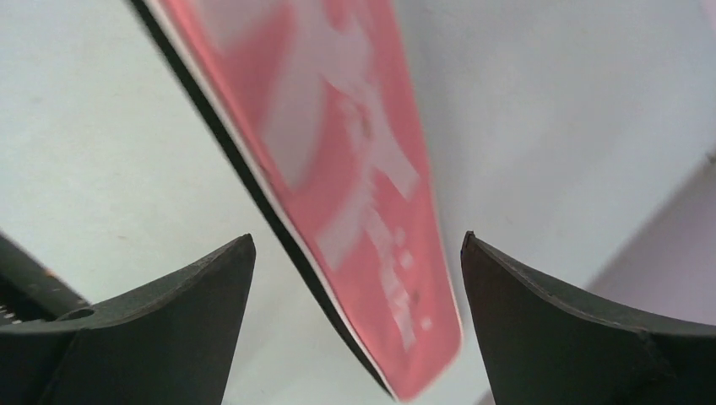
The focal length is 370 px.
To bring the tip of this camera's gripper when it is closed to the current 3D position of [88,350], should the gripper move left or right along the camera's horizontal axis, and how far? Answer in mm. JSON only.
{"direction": "left", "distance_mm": 42}

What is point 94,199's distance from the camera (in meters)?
0.289

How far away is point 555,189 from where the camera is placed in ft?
1.346

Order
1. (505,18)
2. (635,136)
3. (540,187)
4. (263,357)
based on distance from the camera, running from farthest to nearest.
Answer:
(635,136) → (540,187) → (505,18) → (263,357)

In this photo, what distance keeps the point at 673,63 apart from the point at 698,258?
0.240 metres

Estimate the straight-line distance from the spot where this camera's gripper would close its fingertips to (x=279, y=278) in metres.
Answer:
0.208

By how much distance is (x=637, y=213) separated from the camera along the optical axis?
1.480 feet

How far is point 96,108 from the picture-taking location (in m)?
0.281

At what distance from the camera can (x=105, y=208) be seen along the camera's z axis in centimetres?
29.1

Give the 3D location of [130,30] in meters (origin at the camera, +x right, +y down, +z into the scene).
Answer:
(-0.180, -0.134, 0.281)

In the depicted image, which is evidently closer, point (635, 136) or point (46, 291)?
point (46, 291)

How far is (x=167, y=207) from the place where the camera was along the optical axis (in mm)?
304

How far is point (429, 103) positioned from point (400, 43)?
2.44 inches

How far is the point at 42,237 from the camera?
282 mm

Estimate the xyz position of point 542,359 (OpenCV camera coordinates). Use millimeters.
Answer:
(42, 36, 84)

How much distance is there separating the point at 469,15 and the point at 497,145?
0.435 feet

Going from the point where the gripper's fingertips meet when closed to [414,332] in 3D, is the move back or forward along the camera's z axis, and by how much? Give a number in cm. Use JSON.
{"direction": "forward", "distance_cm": 19.5}

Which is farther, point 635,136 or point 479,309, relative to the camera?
point 635,136

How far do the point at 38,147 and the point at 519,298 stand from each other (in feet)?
1.133

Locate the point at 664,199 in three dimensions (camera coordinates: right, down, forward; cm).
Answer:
(39.0, -0.4, 46.3)

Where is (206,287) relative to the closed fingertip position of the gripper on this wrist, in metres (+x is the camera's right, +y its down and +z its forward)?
(-0.042, 0.007, -0.048)

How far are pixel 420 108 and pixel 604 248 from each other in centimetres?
29.6

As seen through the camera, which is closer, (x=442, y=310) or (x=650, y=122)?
(x=442, y=310)

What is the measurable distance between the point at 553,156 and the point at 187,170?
37.5 cm

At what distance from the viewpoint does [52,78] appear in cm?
27.2

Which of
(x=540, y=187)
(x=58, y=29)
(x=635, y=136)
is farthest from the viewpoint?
(x=635, y=136)

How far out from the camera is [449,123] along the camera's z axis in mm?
365
